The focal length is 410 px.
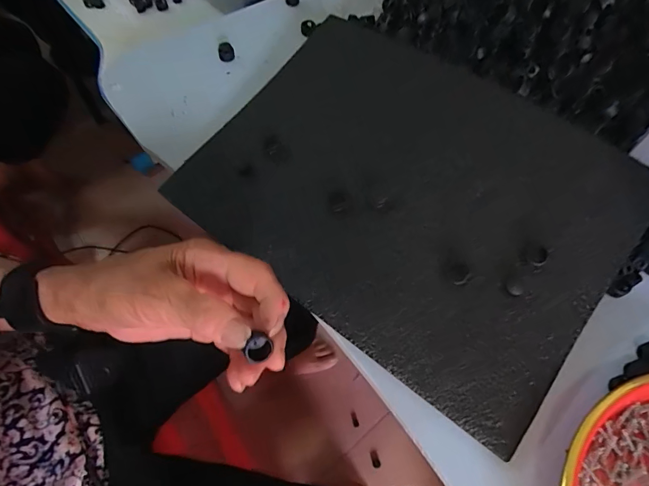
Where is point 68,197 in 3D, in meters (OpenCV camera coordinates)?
(-0.666, -0.118, 1.057)

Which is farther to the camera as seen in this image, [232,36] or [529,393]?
[232,36]

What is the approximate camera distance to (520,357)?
0.281 metres

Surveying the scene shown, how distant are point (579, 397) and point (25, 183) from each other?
112.9cm

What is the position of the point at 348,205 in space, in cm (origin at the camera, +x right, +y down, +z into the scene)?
(1.9, -3.0, 32.1)

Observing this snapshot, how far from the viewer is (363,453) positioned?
2.866 feet

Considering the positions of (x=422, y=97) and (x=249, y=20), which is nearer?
(x=422, y=97)

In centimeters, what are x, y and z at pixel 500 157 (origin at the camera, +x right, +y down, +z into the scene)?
(14.4, -7.0, 33.2)

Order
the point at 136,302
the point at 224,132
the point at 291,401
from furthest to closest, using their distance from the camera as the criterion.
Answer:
1. the point at 291,401
2. the point at 224,132
3. the point at 136,302

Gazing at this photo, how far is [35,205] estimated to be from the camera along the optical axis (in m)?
1.011

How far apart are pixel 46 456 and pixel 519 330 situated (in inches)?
14.05

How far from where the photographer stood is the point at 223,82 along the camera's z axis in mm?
451

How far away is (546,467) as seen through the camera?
0.264m

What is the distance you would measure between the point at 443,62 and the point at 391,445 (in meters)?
0.779

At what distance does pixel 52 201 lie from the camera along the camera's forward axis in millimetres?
1038

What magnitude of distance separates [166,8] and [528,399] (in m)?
0.622

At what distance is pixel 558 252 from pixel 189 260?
0.263 metres

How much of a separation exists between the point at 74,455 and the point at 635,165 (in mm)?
483

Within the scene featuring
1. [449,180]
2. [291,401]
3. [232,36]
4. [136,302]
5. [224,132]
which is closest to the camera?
[136,302]

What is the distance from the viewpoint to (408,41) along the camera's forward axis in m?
0.382

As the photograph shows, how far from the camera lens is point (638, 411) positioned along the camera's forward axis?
27.2 cm

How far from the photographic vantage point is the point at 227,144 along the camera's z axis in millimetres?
364

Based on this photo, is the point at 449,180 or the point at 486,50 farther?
the point at 486,50
